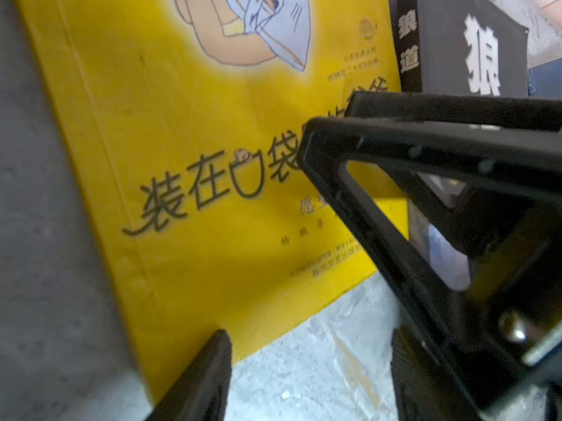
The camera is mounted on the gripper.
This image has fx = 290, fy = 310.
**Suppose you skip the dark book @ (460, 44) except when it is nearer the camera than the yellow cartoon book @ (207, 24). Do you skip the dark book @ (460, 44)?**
yes

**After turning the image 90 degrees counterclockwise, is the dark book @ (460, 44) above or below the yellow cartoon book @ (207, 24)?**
above

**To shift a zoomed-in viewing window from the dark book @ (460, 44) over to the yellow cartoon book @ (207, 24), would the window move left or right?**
left

